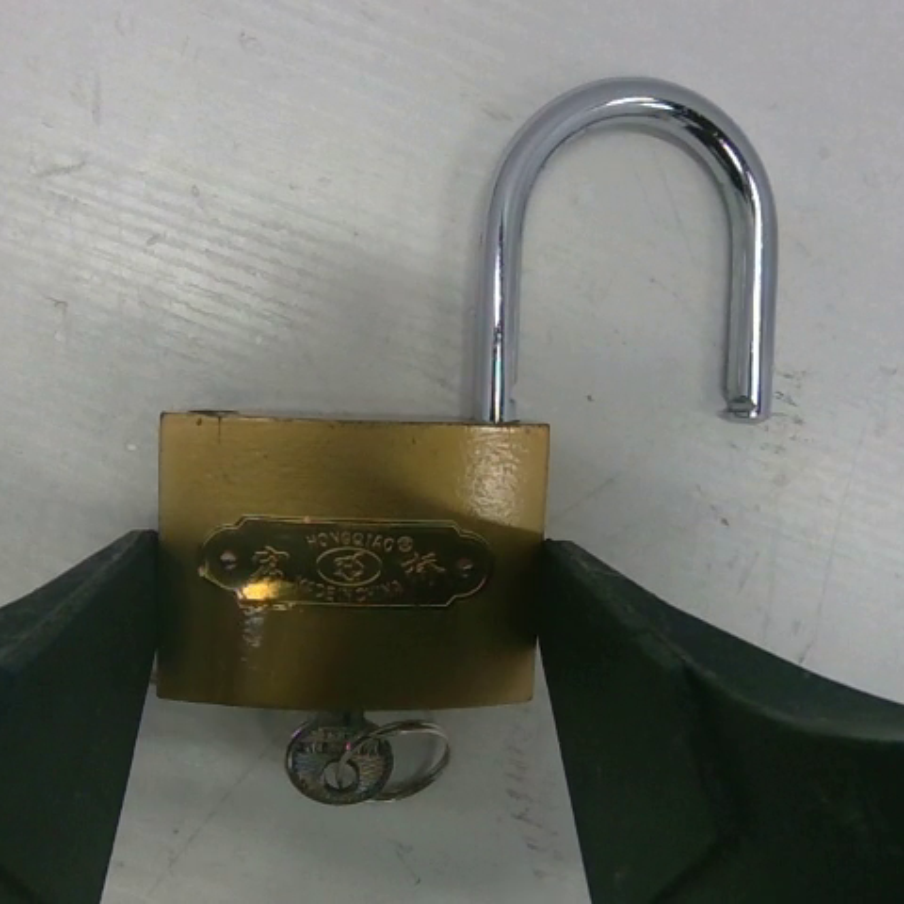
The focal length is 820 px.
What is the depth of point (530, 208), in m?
0.149
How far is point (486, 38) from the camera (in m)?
0.144
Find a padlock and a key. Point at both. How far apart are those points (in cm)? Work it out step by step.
Padlock: pixel (353, 562), depth ≈ 13.5 cm
Key: pixel (362, 763), depth ≈ 15.4 cm
Difference in the image plane ≈ 4.1 cm
Depth difference = 15.4 − 13.5 = 1.9 cm
Total distance = √(difference in the image plane² + depth difference²) = √(4.1² + 1.9²) = 4.5 cm
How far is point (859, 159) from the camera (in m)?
0.151
